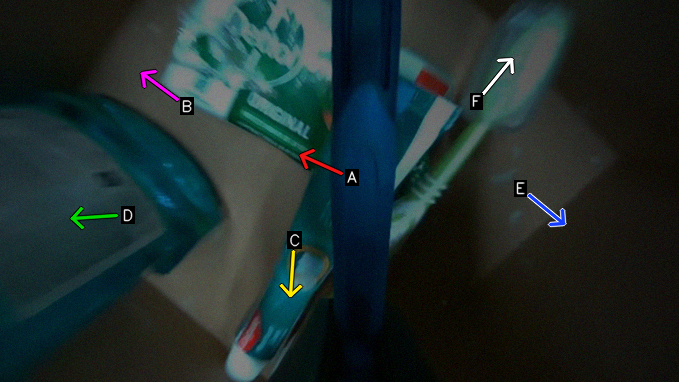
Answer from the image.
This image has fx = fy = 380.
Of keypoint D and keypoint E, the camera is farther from keypoint E.
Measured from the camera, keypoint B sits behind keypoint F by 0.06 m.
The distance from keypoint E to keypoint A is 0.11 m.
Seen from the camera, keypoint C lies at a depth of 0.14 m.
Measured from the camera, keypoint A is 0.14 m away.
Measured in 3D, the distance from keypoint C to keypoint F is 0.10 m.
